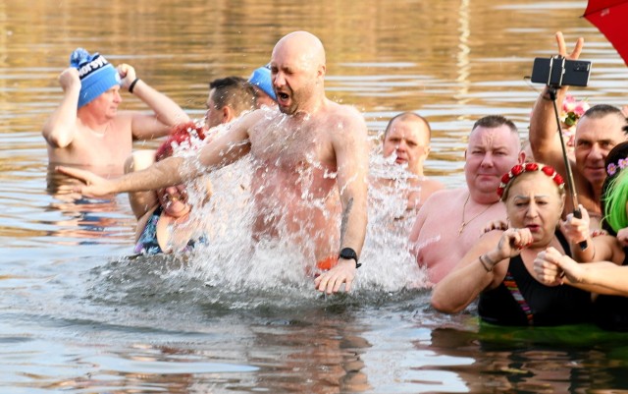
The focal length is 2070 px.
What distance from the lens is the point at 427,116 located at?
23.5 m

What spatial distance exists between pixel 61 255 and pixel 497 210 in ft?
12.1

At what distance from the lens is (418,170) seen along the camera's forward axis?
14.9 m

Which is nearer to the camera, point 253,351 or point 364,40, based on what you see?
point 253,351

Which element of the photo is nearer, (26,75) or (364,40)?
(26,75)

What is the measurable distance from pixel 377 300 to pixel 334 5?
37.1 meters

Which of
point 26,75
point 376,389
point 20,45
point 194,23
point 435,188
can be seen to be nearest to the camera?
point 376,389

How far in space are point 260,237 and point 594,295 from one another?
8.72 feet

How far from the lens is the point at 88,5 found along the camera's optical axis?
50.3 m

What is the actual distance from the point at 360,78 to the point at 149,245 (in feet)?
50.0

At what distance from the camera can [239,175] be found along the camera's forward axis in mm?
13692

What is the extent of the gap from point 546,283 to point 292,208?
113 inches

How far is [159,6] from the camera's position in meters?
49.6

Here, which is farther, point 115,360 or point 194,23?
point 194,23

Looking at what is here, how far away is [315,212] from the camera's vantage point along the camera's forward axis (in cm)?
1264

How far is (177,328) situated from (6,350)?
112cm

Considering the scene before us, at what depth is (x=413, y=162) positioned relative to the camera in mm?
14857

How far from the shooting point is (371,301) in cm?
1277

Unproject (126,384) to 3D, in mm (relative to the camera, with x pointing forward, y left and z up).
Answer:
(10023, 911, -908)

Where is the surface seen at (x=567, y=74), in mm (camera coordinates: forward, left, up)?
(10295, -1263, 611)

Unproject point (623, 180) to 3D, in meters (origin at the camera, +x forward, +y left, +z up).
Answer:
(10.81, -1.62, 0.09)

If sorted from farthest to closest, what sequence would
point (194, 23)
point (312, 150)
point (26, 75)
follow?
point (194, 23)
point (26, 75)
point (312, 150)

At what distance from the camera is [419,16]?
45588 millimetres
